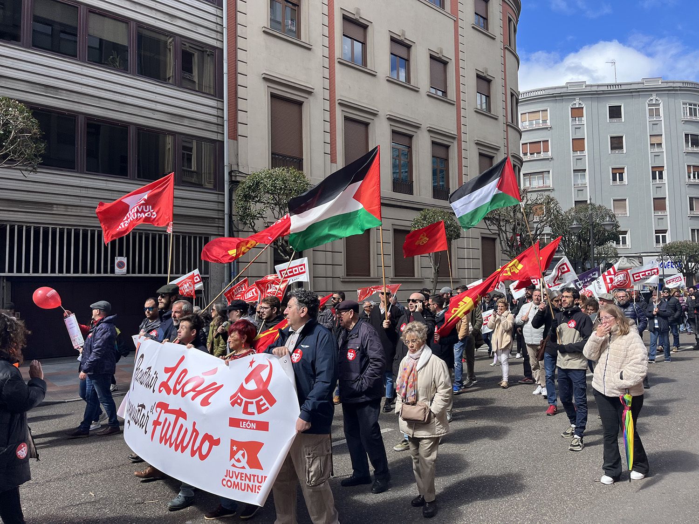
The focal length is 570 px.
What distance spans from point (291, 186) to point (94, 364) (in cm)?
914

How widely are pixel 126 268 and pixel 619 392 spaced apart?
13477mm

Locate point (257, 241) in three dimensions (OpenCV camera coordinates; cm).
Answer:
(-144, -32, 898)

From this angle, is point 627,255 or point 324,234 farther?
point 627,255

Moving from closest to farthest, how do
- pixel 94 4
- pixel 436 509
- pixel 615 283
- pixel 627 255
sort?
pixel 436 509, pixel 615 283, pixel 94 4, pixel 627 255

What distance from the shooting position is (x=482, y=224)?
26.3 meters

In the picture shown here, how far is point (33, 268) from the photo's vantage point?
13984 millimetres

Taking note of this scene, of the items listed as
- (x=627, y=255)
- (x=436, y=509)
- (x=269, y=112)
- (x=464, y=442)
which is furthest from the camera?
(x=627, y=255)

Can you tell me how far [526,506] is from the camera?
4703 millimetres

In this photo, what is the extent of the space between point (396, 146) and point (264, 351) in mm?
18188

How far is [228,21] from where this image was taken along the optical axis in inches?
697

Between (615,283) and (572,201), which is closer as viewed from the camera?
(615,283)

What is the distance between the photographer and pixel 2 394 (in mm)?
3408

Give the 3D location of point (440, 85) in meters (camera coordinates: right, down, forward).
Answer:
(3.89, -7.60, 24.62)

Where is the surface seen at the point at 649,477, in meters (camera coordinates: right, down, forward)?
(2.80, 2.02, 5.36)

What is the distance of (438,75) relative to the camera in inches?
966

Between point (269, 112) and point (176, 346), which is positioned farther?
point (269, 112)

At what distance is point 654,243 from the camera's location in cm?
4975

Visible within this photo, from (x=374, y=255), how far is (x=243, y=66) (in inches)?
316

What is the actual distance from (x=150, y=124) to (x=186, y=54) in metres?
2.59

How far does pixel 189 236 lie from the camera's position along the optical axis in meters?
16.9

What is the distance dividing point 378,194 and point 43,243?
10.7 m

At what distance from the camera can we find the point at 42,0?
1440cm
